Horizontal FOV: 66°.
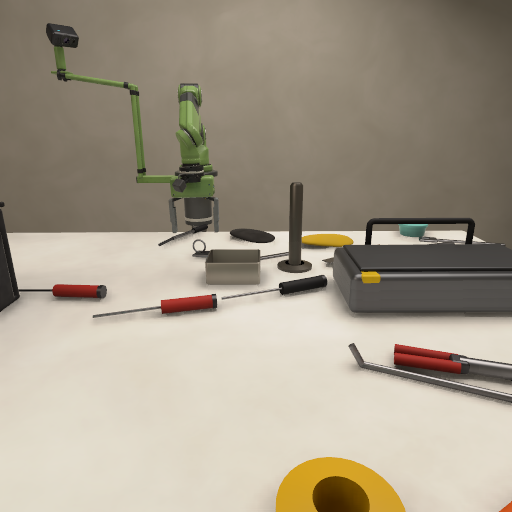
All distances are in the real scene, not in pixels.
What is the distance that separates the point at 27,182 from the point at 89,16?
1.178 meters

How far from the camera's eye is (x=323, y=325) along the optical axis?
0.806 m

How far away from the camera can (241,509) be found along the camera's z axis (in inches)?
16.47

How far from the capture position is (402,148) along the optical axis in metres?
2.721

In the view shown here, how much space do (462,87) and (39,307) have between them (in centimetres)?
279.2

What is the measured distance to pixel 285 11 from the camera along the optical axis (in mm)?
2471

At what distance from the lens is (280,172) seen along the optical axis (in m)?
2.774

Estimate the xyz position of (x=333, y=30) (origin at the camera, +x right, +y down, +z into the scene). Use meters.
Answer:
(0.489, -1.422, 2.502)

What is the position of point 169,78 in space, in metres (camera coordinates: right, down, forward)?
(-0.565, -1.159, 2.591)

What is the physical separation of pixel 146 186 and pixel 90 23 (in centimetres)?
105.3

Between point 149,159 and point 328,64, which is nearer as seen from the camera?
point 328,64

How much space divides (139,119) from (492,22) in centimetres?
233.8

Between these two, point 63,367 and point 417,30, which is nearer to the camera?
point 63,367

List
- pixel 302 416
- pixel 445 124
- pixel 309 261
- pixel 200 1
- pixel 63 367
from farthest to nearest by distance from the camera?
pixel 445 124 → pixel 200 1 → pixel 309 261 → pixel 63 367 → pixel 302 416

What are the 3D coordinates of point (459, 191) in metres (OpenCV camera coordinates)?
(1.441, -0.457, 2.810)

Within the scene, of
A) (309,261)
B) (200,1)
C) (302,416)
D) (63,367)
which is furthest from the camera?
(200,1)

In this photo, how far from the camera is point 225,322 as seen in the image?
82.1 centimetres

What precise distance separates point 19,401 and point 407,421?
0.559 meters

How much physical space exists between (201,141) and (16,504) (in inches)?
32.11

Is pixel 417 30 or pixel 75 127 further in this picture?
pixel 75 127

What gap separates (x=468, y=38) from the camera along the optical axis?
98.94 inches

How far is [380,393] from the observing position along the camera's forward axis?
0.599 metres

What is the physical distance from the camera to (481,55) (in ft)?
8.342
